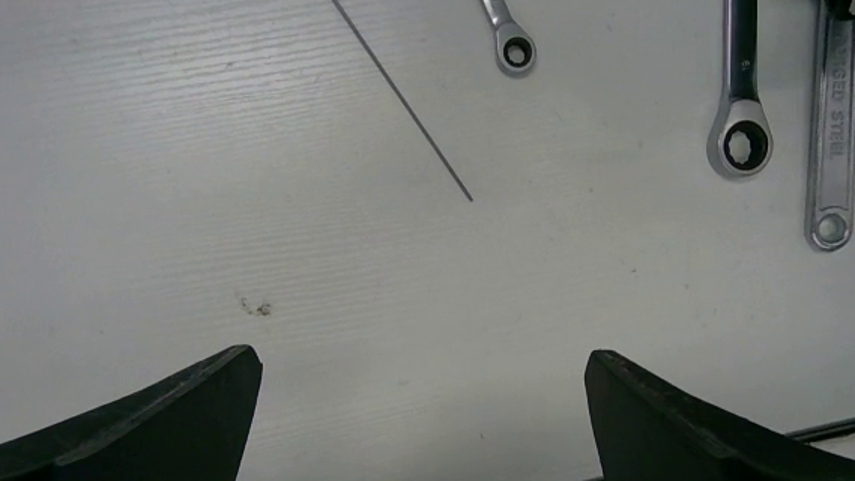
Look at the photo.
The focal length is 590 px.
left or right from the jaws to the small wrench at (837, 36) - Right
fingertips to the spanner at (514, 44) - 23.5 cm
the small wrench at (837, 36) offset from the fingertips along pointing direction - 25.4 cm
